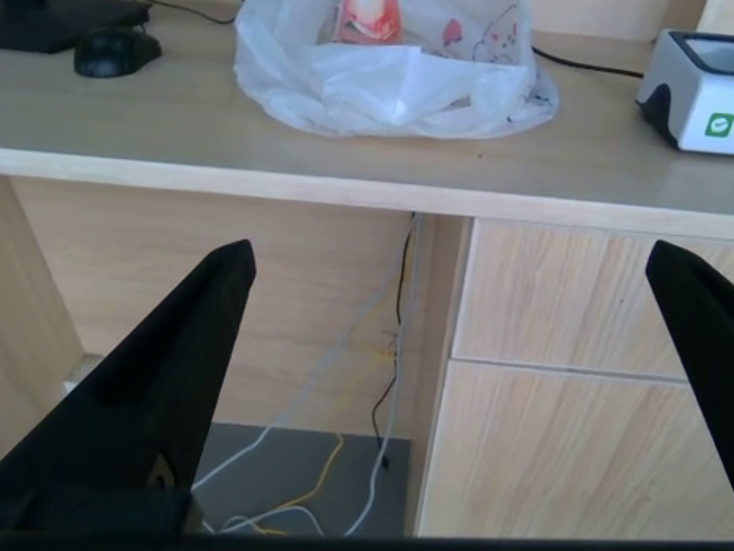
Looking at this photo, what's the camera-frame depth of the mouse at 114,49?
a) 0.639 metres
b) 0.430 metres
b
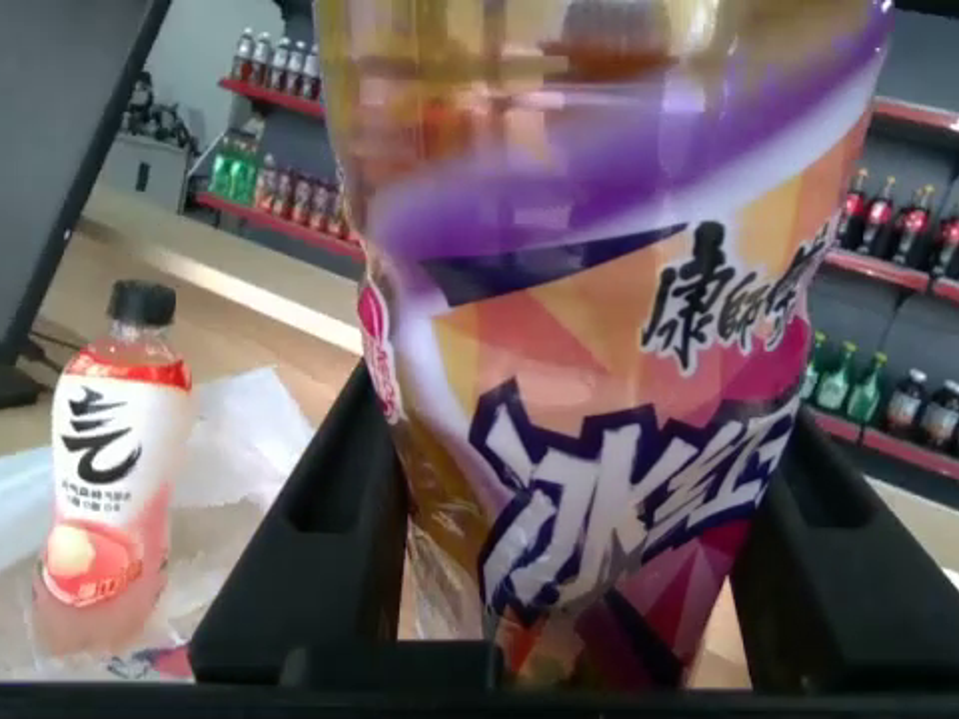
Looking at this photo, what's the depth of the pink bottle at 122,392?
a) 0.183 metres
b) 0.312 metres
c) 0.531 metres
b
